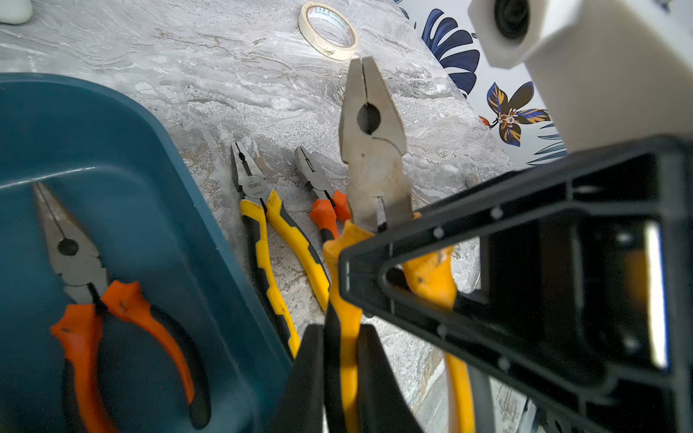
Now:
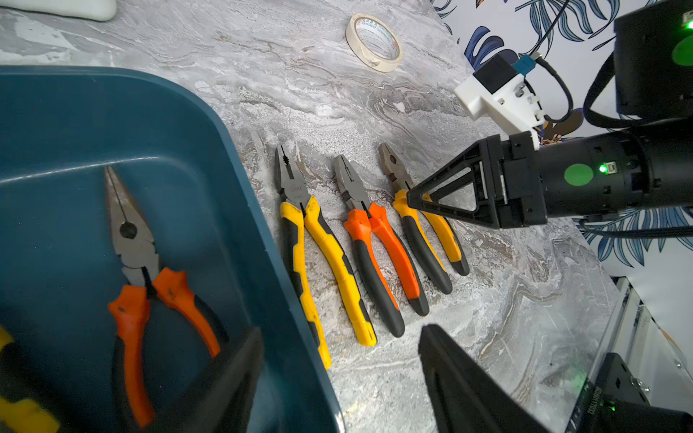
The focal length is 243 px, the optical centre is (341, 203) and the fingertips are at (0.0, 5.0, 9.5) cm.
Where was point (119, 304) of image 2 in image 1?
[63, 325]
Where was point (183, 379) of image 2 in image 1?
[146, 391]
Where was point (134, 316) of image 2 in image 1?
[83, 335]
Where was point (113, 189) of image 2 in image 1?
[45, 206]
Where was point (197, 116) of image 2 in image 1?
[132, 119]
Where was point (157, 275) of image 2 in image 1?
[106, 290]
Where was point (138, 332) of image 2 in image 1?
[88, 350]
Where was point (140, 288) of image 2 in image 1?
[88, 305]
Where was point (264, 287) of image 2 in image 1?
[223, 286]
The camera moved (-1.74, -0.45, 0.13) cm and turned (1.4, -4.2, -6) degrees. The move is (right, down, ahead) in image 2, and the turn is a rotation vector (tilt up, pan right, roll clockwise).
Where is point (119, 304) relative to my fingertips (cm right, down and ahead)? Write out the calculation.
Match in image 1: (63, 325)
Lens distortion: small
Corrected for the turn = (63, 325) rotated by (-1.4, 4.2, 6) degrees = (88, 296)
Shift in x = 88 − 119 = -31 px
Pixels from centre = 88 − 341 = -253 px
Depth = (focal length × move right − pixels from centre × move ahead) / shift = (243 × (-1.74) − (-253) × 0.13) / (-31) = (-422.82 − (-32.89)) / (-31) = -389.93 / (-31) = 12.6 cm
Right of the camera ≈ -11.6 cm
Down from the camera ≈ 5.0 cm
From the fingertips = (right, down, depth) − fingertips = (-11.6, 5.0, 12.6) − (0.0, 5.0, 9.5) = (-11.6, 0.0, 3.1) cm
Is that point where the fingertips would close? no
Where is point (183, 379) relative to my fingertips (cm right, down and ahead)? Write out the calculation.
Match in image 1: (146, 391)
Lens distortion: small
Corrected for the turn = (146, 391) rotated by (-1.4, 4.2, 6) degrees = (153, 370)
Shift in x = 153 − 183 = -30 px
Pixels from centre = 153 − 341 = -188 px
Depth = (focal length × move right − pixels from centre × move ahead) / shift = (243 × (-1.74) − (-188) × 0.13) / (-30) = (-422.82 − (-24.44)) / (-30) = -398.38 / (-30) = 13.3 cm
Right of the camera ≈ -8.7 cm
Down from the camera ≈ 9.1 cm
From the fingertips = (right, down, depth) − fingertips = (-8.7, 9.1, 13.3) − (0.0, 5.0, 9.5) = (-8.7, 4.1, 3.8) cm
Is that point where the fingertips would close? no
